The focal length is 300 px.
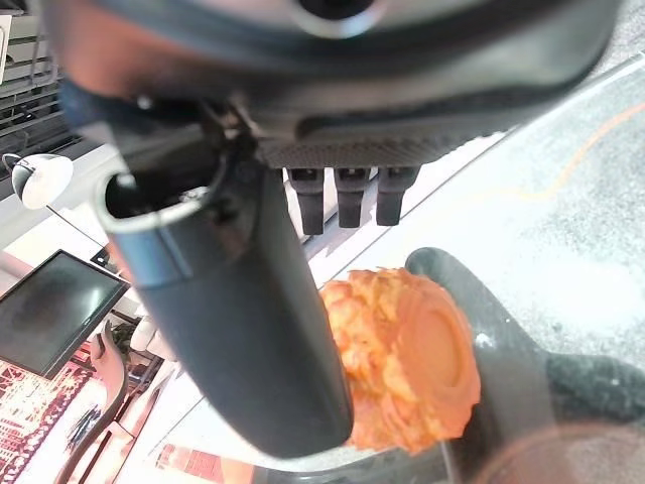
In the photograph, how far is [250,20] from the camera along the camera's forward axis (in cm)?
4.0

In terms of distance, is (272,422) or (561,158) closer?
(272,422)

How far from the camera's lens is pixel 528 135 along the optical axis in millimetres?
217

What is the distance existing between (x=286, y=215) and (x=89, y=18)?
0.041 metres

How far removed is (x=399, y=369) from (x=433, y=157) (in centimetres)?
7.6

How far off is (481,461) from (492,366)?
0.039 m

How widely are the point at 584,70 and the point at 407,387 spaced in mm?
102

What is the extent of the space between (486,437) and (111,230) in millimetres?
153

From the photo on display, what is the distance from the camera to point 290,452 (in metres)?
0.078

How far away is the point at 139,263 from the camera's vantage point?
5.1 cm

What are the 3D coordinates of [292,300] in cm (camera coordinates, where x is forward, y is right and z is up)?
(6.4, -0.6, -1.1)

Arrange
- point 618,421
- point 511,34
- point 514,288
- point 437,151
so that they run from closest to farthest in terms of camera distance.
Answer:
1. point 511,34
2. point 437,151
3. point 618,421
4. point 514,288

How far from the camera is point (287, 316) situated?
63 mm

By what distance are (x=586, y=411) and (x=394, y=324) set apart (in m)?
0.071

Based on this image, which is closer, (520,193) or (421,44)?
(421,44)

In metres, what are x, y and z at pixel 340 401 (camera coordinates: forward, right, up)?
(0.083, 0.005, -0.041)

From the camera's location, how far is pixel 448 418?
0.381ft

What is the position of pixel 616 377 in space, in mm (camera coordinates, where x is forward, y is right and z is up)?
(105, 101, -44)

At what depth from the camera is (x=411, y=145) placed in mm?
66

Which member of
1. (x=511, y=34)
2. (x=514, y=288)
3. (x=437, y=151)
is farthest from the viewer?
(x=514, y=288)

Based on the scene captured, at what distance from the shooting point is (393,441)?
0.113m

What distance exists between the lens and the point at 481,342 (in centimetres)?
15.6

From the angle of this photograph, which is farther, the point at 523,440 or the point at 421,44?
the point at 523,440
